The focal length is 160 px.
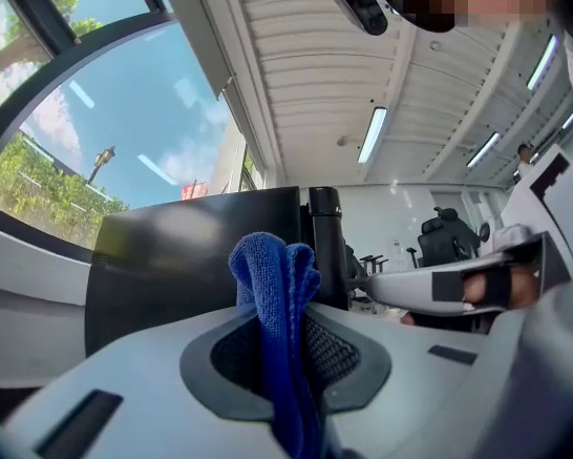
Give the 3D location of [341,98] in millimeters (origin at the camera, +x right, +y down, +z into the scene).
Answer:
(871, -2023, 1964)

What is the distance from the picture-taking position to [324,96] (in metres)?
1.953

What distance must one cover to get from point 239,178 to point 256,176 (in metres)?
0.925

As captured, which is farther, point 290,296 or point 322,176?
point 322,176

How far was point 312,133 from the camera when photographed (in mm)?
2649

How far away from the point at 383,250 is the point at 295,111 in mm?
3298

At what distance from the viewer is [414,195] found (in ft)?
11.723

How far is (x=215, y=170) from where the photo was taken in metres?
1.526

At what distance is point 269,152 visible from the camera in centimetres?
270.1

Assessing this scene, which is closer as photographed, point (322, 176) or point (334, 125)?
point (334, 125)

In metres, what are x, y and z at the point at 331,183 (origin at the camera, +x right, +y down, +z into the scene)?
(1.131, -1.164, 3.855)

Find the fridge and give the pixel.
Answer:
(187, 264)

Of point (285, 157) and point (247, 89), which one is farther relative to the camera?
point (285, 157)

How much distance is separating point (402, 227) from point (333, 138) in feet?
8.605

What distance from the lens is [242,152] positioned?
6.446 ft

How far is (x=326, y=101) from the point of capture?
203.2 centimetres

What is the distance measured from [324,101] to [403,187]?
10.376 ft

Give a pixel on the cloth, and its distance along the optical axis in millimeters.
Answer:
[280,306], 69 millimeters

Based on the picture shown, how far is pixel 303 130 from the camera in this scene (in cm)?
258.6
